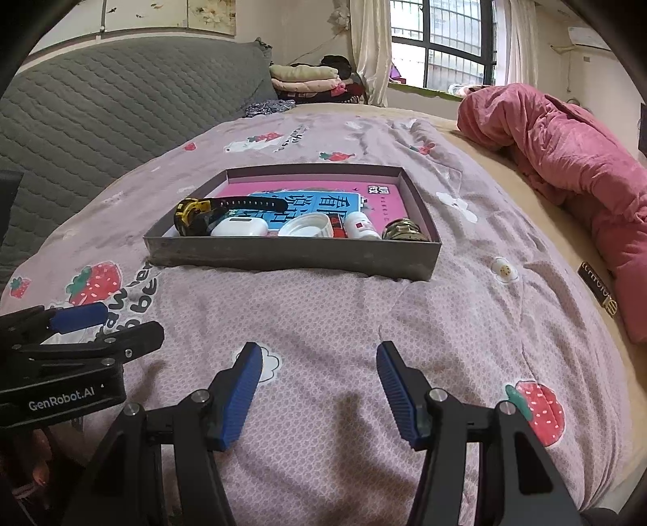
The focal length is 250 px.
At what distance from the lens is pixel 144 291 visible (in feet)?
0.670

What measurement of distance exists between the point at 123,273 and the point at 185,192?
215 millimetres

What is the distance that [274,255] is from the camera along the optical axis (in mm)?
212

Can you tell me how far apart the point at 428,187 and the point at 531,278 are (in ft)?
0.710

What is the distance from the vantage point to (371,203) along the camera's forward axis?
312 mm

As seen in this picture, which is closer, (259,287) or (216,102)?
(259,287)

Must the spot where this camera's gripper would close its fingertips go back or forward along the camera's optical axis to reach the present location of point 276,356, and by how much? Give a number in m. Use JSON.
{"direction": "forward", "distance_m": 0.038}

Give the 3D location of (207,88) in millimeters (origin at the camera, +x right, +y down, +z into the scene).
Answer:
(-534, -908, 802)

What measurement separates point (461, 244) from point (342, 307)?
0.173 m

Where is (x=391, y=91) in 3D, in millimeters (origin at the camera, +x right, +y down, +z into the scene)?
(765, -2100, 2041)

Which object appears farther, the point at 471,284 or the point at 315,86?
the point at 315,86

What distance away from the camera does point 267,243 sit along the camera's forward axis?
204 millimetres

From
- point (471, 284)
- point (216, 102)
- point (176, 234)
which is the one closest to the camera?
point (471, 284)

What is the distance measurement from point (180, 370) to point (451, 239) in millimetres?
307

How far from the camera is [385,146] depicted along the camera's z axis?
1.695 ft

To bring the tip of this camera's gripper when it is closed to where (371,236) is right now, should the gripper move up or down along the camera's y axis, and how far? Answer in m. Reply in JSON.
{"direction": "up", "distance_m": 0.076}

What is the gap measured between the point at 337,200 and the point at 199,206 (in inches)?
7.19

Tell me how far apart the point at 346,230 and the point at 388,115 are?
46.49 inches

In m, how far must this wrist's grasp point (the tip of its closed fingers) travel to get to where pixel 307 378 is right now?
0.038

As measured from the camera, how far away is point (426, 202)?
0.325 metres

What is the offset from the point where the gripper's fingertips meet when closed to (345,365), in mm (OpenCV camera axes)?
(15, 19, 29)

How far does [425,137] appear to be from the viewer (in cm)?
53.6

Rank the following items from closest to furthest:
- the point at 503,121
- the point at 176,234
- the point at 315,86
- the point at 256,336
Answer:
the point at 256,336 → the point at 176,234 → the point at 503,121 → the point at 315,86

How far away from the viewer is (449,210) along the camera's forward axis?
0.287 m

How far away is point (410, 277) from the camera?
0.209 m

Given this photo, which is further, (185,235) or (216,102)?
(216,102)

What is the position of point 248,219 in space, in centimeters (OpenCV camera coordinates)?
(-7.6, -6.6, 24.5)
